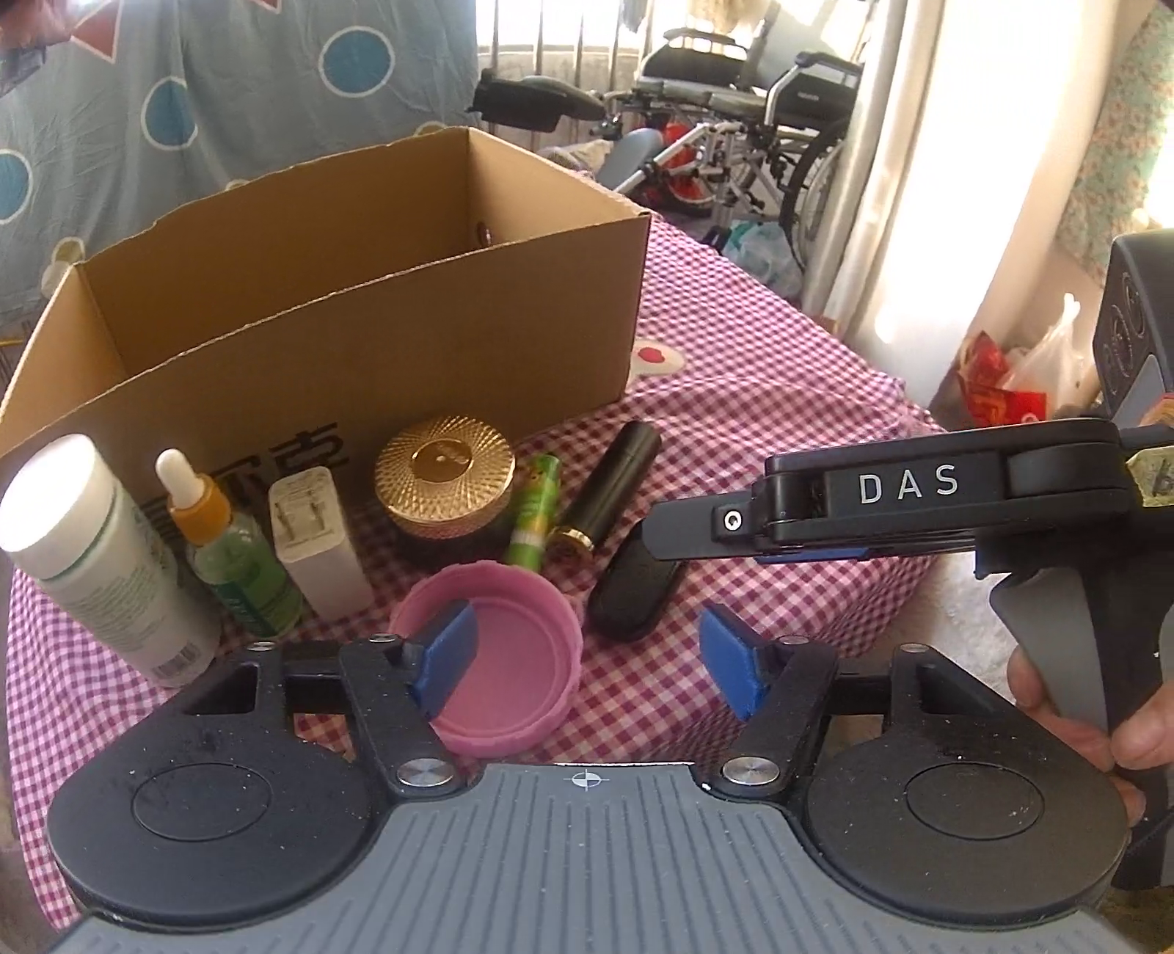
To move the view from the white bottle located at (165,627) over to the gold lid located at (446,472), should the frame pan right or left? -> right
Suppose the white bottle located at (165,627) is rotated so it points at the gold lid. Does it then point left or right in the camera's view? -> right
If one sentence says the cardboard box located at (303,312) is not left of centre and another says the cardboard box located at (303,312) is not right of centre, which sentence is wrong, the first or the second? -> the first
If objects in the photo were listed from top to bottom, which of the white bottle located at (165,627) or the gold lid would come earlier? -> the gold lid
